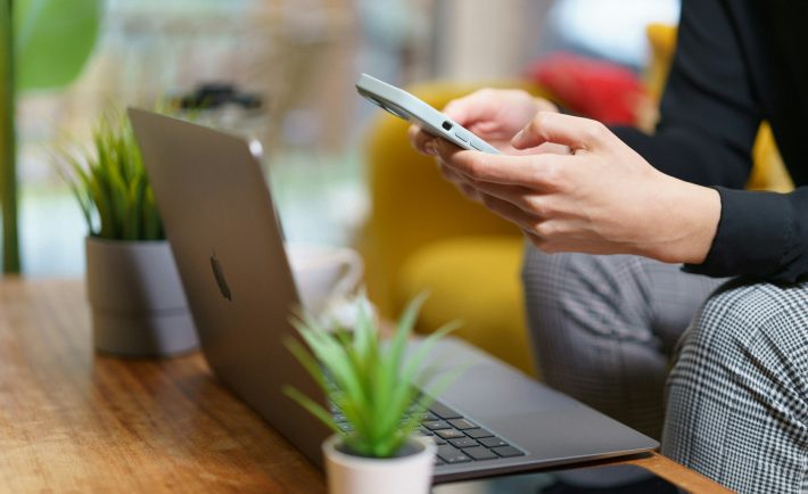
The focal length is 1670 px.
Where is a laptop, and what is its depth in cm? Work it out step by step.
Location: (261, 323)
Edges: (129, 114), (643, 451)
Size in pixels = √((643 - 129)² + (451 - 114)²) = 615 px
True size ≈ 36.9 cm
Distance = focal length · true size / size in pixels = 1670 · 36.9 / 615 = 100.2 cm
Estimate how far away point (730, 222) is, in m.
1.045
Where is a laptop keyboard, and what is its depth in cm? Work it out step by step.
Location: (454, 436)
Edges: (336, 411), (522, 452)
Size in pixels = √((522 - 336)² + (452 - 411)²) = 190 px
True size ≈ 11.3 cm
Distance = focal length · true size / size in pixels = 1670 · 11.3 / 190 = 99.3 cm
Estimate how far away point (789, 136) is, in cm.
136.7
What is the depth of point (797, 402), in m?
1.026
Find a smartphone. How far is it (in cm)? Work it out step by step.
Location: (419, 114)
Edges: (356, 80), (497, 154)
Size in pixels = √((497 - 356)² + (154 - 80)²) = 159 px
True size ≈ 9.2 cm
Distance = focal length · true size / size in pixels = 1670 · 9.2 / 159 = 96.6 cm
